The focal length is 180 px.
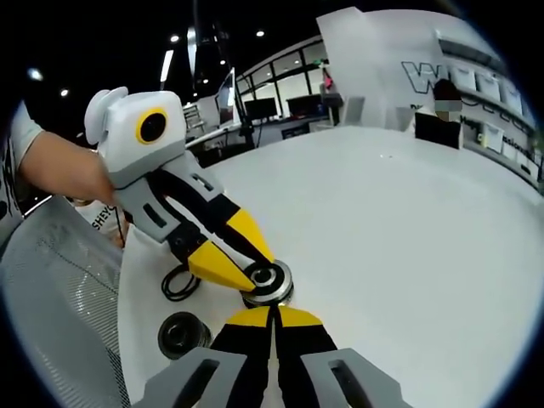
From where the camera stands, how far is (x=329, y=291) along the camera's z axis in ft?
0.427

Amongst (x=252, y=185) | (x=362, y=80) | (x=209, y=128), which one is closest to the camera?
(x=252, y=185)

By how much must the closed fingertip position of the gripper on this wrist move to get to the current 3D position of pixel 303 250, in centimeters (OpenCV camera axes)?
(2.6, -2.9, 4.8)

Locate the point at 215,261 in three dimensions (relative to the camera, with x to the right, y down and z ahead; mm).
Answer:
(-39, 30, 115)

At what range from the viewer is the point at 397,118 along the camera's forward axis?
4.434 feet

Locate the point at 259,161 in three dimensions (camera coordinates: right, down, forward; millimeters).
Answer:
(-38, -150, 473)

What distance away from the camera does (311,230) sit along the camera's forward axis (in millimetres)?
196

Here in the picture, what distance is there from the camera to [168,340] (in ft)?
0.294

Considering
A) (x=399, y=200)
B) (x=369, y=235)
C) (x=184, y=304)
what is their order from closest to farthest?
(x=184, y=304) < (x=369, y=235) < (x=399, y=200)

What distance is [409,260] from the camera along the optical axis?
130mm

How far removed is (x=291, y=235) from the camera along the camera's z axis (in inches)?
7.73

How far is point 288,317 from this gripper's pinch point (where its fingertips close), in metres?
0.040

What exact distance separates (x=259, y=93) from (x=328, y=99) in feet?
8.282

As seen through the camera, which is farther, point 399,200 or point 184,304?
point 399,200

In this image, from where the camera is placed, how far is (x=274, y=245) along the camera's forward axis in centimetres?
18.8

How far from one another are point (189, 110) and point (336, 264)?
14.898 feet

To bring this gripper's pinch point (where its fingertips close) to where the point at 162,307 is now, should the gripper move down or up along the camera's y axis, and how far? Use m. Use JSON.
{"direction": "down", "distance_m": 0.026}

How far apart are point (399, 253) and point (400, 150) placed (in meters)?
0.422

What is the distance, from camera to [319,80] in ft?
8.201

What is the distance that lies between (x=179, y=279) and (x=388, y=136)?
2.669 ft

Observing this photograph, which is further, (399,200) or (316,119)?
(316,119)

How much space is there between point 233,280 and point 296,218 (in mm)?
125

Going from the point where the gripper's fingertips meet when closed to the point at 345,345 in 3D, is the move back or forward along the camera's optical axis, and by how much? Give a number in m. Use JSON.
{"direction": "back", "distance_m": 0.035}

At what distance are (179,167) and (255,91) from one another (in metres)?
4.639

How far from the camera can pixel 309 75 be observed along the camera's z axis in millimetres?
2562

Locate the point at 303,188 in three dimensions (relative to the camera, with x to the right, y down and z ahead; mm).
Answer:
(47, -47, 288)

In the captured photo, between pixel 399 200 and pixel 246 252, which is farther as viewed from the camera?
pixel 399 200
